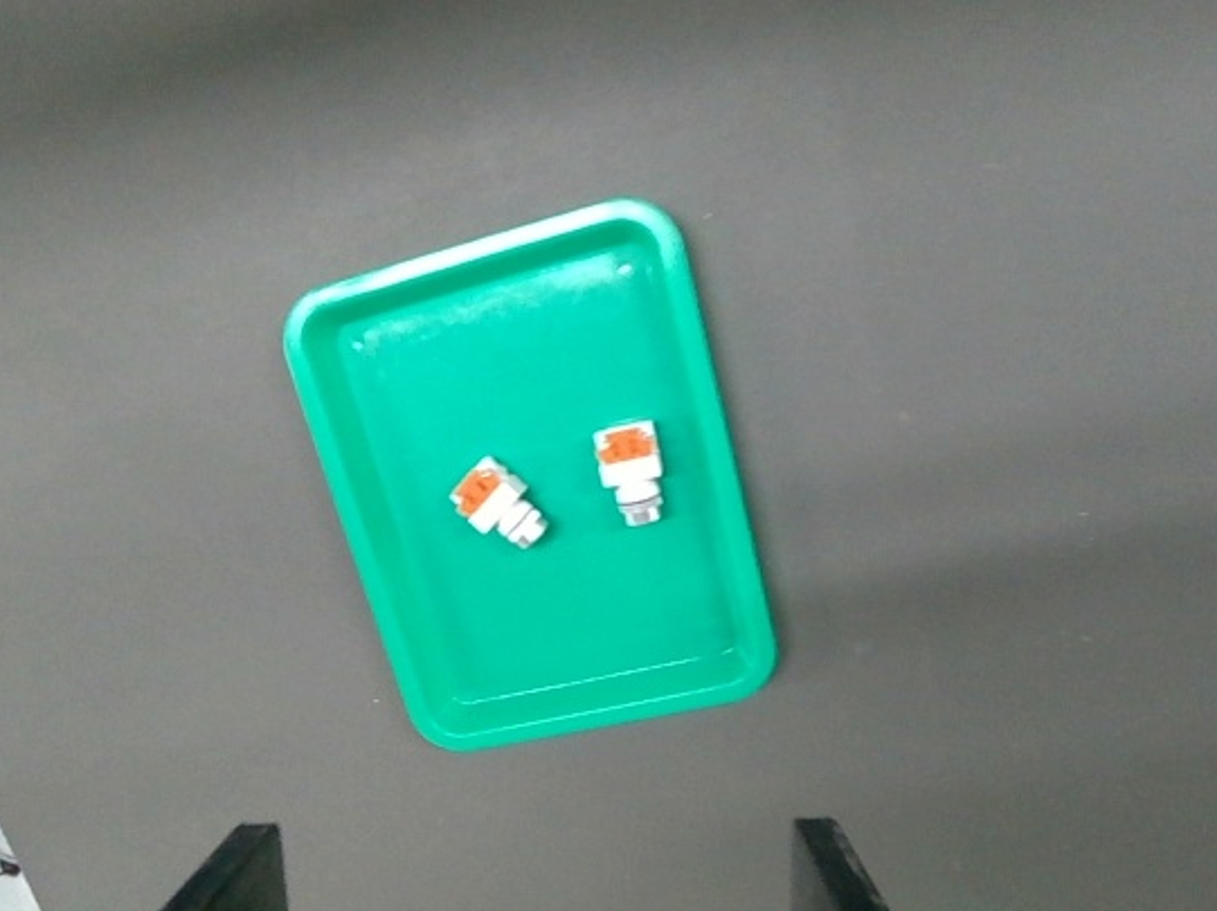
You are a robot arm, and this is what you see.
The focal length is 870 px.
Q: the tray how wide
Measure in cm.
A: about 26.4 centimetres
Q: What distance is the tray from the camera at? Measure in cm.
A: about 57.1 centimetres
